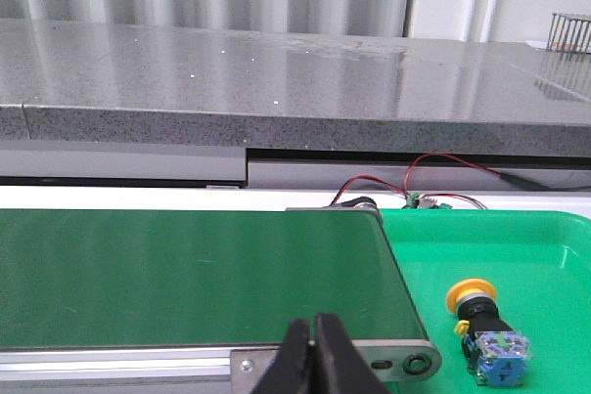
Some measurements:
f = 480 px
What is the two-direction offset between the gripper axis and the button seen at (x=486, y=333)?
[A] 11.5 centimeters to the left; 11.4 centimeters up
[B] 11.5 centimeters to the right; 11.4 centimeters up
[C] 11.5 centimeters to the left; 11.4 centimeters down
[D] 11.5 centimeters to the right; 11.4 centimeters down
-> [D] 11.5 centimeters to the right; 11.4 centimeters down
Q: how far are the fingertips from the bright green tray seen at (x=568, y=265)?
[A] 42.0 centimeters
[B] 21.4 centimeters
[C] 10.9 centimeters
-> [A] 42.0 centimeters
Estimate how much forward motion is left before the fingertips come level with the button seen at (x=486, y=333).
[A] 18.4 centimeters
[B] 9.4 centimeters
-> [A] 18.4 centimeters
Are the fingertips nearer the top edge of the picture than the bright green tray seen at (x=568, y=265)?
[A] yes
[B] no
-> [B] no
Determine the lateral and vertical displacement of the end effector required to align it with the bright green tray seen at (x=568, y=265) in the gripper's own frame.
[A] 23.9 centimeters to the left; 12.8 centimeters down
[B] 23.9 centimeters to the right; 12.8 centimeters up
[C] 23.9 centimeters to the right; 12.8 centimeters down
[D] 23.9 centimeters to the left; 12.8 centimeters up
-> [C] 23.9 centimeters to the right; 12.8 centimeters down
